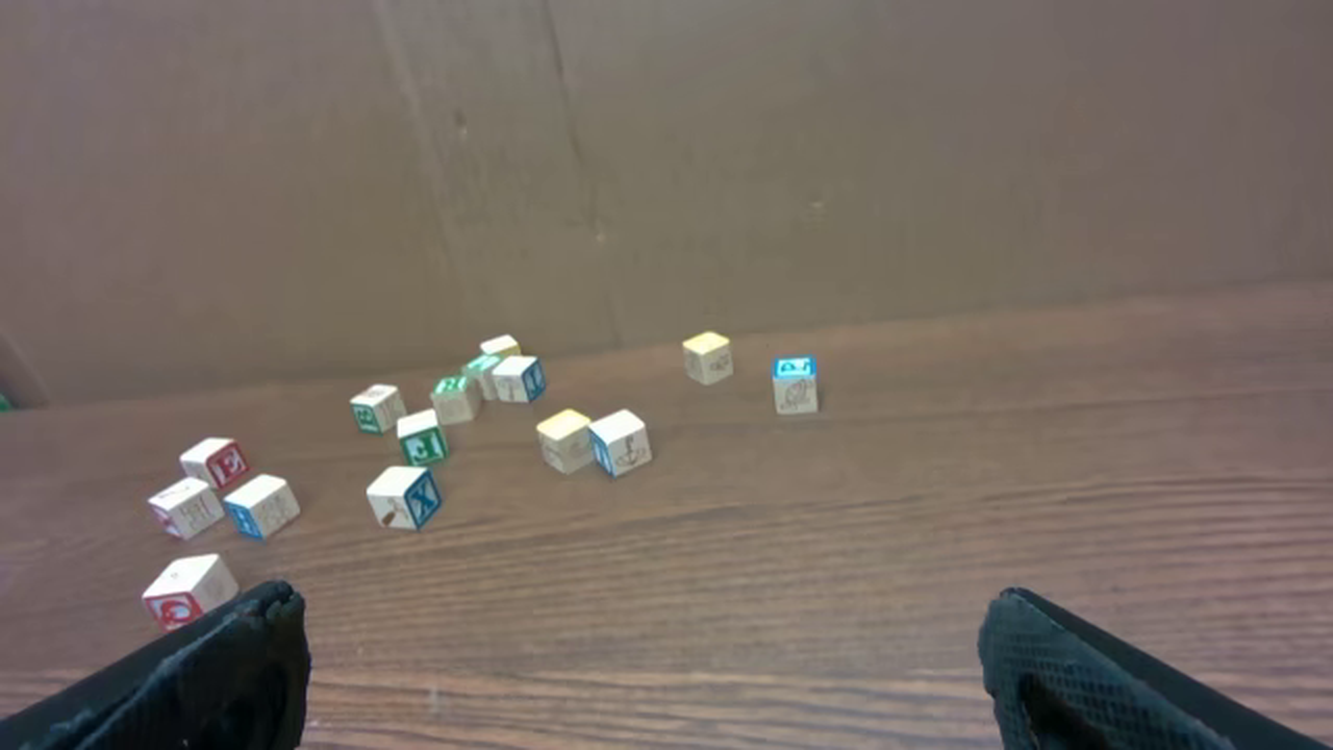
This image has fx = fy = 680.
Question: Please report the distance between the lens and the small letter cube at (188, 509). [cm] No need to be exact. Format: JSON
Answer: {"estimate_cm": 48}

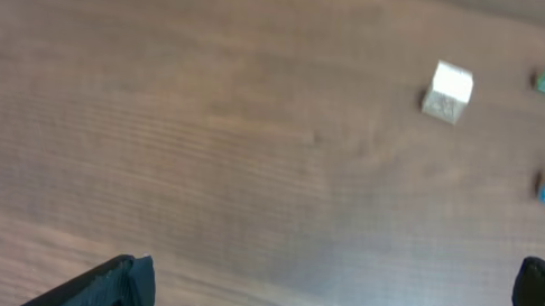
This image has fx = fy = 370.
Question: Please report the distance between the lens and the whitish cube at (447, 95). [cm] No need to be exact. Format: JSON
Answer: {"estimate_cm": 30}

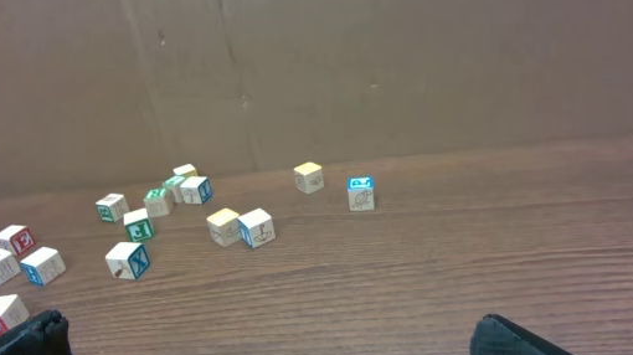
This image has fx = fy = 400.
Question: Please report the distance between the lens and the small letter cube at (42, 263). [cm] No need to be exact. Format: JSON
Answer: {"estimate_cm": 46}

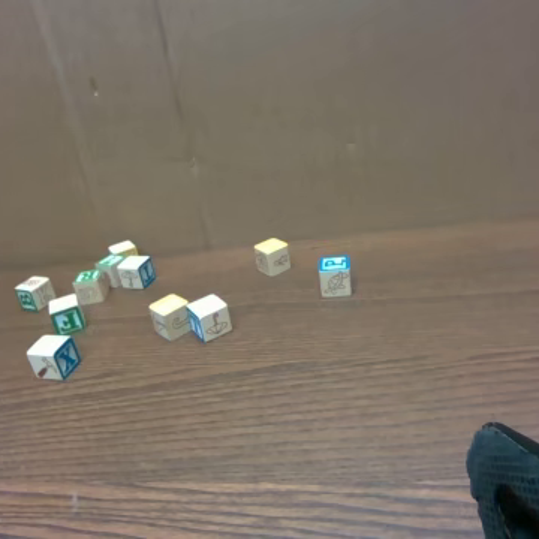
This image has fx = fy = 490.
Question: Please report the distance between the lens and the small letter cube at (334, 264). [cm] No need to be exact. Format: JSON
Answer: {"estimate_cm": 48}

